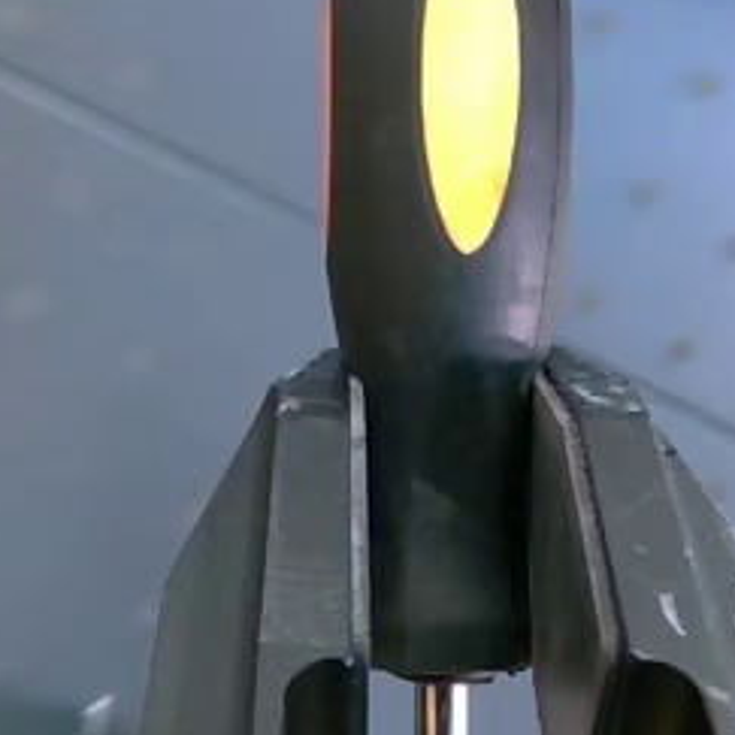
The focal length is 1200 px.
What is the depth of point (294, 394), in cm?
11.1
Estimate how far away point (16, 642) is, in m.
0.25
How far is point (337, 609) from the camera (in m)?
0.09
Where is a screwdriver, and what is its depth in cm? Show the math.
Position in the image: (446, 28)
Edges: (331, 287), (552, 292)
Span in the image = √((552 − 331)² + (292 − 287)²) = 221 px
Physical span ≈ 2.1 cm
Depth = focal length × physical span ÷ span in the image = 1200 × 2.1 ÷ 221 = 11.4 cm
